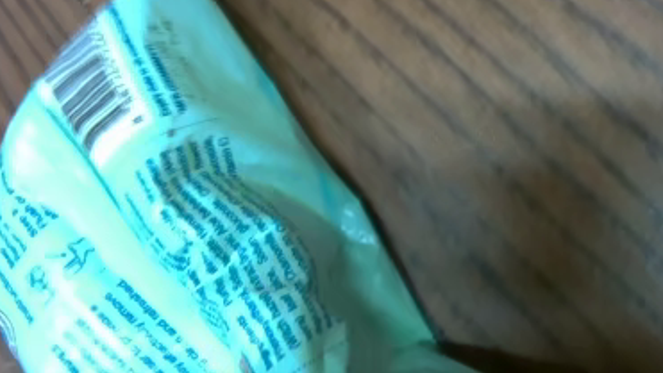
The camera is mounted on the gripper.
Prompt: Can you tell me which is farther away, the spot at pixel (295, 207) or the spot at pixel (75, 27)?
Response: the spot at pixel (75, 27)

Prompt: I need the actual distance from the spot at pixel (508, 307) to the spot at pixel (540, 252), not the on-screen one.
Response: about 1.2 cm

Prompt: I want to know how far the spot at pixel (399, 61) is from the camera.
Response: about 11.6 cm

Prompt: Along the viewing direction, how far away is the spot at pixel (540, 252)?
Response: about 10.4 cm

